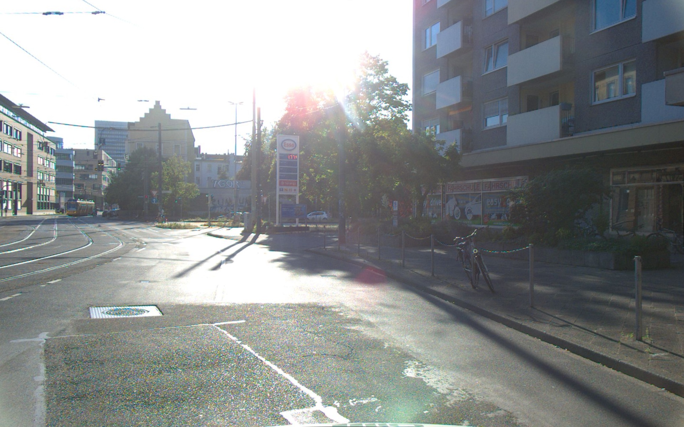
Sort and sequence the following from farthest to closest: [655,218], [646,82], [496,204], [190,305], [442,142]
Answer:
[442,142] → [496,204] → [655,218] → [646,82] → [190,305]

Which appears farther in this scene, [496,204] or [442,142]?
[442,142]

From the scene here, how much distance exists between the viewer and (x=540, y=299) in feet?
32.1

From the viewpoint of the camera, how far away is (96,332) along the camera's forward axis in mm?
7085

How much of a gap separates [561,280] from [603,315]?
166 inches

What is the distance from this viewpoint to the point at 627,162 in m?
21.4

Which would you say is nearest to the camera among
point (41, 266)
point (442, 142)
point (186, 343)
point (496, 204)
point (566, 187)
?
point (186, 343)

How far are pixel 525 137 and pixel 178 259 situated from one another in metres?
16.0

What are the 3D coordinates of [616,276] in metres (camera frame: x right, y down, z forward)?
(6.06, 1.43, 12.96)

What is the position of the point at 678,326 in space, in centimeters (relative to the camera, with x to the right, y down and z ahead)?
(431, 145, 751)

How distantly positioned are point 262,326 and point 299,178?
38.8 m

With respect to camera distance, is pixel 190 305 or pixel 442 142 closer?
pixel 190 305

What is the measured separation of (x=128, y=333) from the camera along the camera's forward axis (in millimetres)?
6961

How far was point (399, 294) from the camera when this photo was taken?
1128 centimetres

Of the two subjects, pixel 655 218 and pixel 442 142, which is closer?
pixel 655 218

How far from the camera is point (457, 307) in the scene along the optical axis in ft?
31.8

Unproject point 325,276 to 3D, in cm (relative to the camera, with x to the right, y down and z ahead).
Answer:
(-55, 157, 1430)

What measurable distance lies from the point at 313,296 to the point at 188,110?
3720cm

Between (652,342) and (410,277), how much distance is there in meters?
7.25

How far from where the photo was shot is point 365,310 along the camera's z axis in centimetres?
908

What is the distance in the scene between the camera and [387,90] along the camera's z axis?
55663 mm

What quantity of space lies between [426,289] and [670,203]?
1573 centimetres

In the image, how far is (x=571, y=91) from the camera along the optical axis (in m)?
25.9
